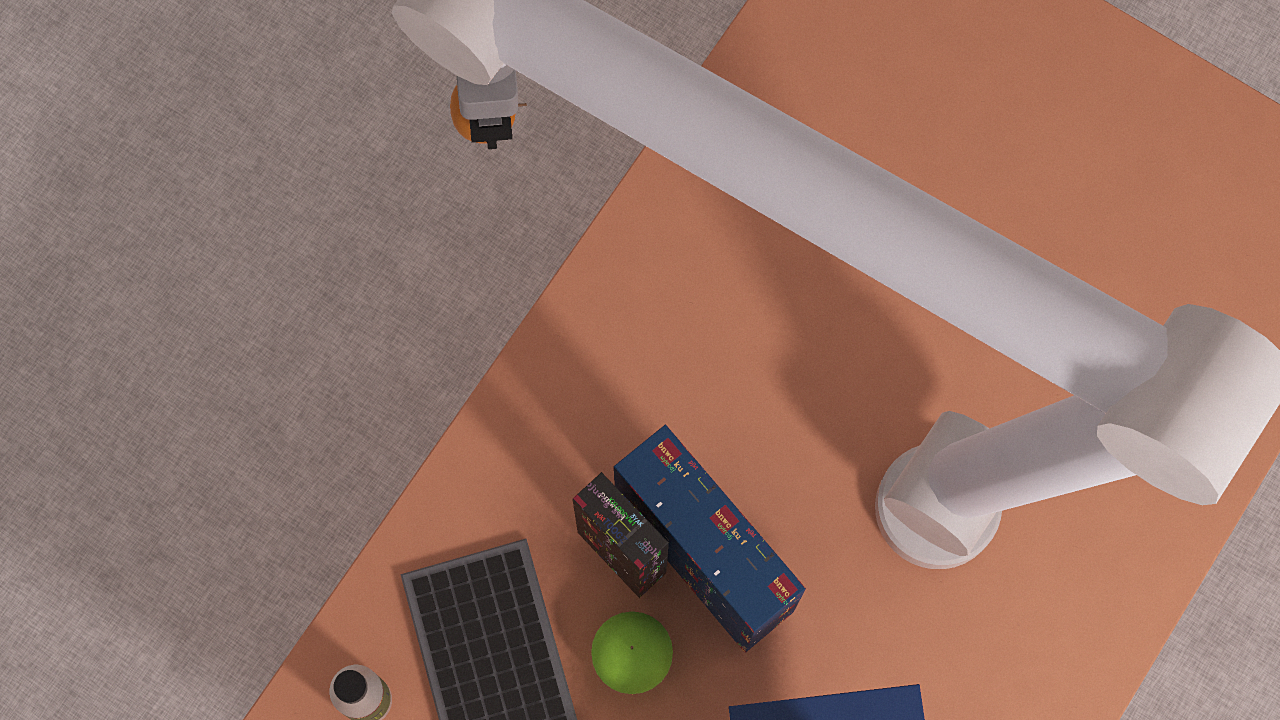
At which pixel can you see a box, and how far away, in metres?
[709, 539], 1.985 metres

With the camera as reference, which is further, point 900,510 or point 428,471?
point 428,471

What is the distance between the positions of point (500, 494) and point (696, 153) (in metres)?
0.685

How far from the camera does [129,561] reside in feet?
9.075

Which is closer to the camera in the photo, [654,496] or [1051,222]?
[654,496]

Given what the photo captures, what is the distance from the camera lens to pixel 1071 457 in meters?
1.623

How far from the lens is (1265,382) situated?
1433 mm

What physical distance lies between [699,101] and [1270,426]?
897 mm

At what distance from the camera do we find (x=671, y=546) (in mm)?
2043

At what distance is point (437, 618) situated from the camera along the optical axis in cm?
211.4

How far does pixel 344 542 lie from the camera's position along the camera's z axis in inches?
109.16

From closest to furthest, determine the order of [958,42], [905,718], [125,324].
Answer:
[905,718] → [958,42] → [125,324]

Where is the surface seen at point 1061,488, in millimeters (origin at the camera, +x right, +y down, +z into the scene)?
(336, 103, 1708)

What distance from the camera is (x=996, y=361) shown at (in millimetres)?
2198

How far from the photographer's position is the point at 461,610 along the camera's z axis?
83.31 inches

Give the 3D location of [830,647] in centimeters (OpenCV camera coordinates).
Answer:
(18.9, 28.5, 212.4)

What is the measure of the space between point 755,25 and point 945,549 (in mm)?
614

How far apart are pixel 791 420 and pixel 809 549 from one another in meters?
0.134
